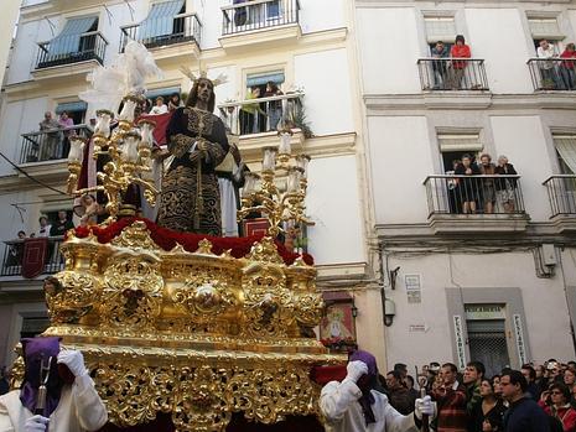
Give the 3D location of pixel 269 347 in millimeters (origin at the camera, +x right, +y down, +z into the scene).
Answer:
(-116, 819, 3257)

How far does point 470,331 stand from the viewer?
32.2 feet

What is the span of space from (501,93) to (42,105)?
37.2ft

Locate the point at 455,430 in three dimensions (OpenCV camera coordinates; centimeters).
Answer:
(155, 198, 485)

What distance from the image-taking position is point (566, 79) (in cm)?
1148

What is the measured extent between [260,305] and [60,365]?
124cm

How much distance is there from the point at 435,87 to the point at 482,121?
1247mm

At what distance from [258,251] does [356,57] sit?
9232 millimetres

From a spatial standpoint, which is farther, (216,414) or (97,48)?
(97,48)

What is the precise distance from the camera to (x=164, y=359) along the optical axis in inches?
115

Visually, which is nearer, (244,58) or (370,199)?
(370,199)

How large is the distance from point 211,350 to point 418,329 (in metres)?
7.27

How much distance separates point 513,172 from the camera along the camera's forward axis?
34.1 feet

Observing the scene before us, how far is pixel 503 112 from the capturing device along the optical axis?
11195mm

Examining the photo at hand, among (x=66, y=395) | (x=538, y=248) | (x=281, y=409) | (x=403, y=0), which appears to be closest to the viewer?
(x=66, y=395)

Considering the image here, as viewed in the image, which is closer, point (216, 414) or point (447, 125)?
point (216, 414)

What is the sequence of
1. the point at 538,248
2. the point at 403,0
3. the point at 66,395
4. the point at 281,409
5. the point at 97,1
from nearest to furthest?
the point at 66,395 < the point at 281,409 < the point at 538,248 < the point at 403,0 < the point at 97,1

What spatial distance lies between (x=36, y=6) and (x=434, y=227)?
42.4 feet

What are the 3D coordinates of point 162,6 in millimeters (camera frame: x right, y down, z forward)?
(-3337, -5582, 13902)

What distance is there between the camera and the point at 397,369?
7372 millimetres

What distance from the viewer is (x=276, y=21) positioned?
1261cm

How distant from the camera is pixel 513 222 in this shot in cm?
982

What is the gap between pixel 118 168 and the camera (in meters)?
3.39
